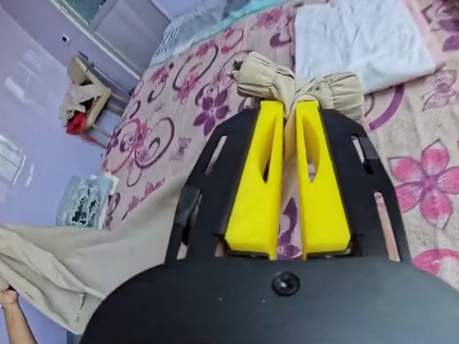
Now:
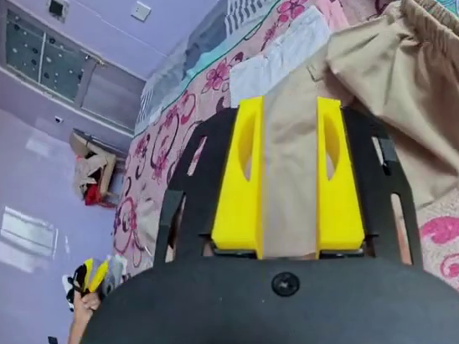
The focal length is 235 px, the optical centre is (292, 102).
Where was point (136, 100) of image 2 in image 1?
[155, 37]
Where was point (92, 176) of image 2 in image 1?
[83, 103]
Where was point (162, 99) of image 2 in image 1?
[193, 35]
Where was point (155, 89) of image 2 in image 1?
[183, 26]
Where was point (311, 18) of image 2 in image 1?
out of view
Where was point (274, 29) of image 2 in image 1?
out of view
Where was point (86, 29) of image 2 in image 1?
out of view
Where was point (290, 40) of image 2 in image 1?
out of view
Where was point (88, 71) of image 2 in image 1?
out of view
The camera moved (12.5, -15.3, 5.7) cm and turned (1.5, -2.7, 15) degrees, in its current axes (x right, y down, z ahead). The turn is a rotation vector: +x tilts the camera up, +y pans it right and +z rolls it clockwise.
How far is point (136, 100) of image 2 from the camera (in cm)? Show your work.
In image 1: (155, 37)
Lens distortion: too large to triangulate
Depth by eye: about 154.7 cm
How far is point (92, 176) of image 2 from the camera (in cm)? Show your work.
In image 1: (83, 103)
Lens distortion: too large to triangulate
Depth by eye: about 165.8 cm
